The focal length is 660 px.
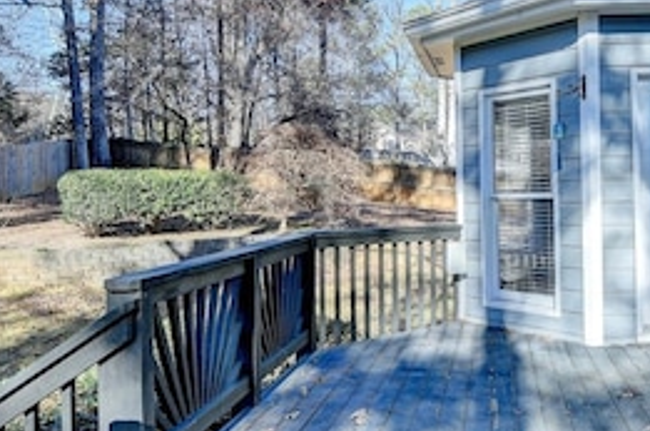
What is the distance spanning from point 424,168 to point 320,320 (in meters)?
10.2

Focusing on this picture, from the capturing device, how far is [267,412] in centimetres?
367

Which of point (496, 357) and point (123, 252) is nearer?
point (496, 357)

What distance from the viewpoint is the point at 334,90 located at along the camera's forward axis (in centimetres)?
1259

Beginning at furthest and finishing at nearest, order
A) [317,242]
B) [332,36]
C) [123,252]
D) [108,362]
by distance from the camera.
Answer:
[332,36] > [123,252] > [317,242] > [108,362]

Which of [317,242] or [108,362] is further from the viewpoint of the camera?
[317,242]

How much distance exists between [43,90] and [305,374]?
16.2 meters

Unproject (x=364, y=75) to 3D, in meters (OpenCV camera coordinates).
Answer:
(0.84, -2.73, 13.01)

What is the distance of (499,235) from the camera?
494 centimetres

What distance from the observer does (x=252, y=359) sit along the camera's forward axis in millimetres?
3780

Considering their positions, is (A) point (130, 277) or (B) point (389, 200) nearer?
(A) point (130, 277)

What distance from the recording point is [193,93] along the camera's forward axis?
16.1 metres

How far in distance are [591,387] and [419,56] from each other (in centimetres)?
384

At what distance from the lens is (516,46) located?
4.67 m

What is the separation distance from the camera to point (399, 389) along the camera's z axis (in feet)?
12.5

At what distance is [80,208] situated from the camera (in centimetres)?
1060

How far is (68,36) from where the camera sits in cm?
1475

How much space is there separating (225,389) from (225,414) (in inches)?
4.5

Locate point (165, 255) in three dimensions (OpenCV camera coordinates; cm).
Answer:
(-191, 49, 947)

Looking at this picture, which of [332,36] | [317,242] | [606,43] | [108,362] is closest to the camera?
[108,362]

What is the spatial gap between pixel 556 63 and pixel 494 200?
1.17 meters

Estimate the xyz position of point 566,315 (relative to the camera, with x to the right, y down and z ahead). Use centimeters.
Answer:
(167, 71, 437)

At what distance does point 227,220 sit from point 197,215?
0.46 m
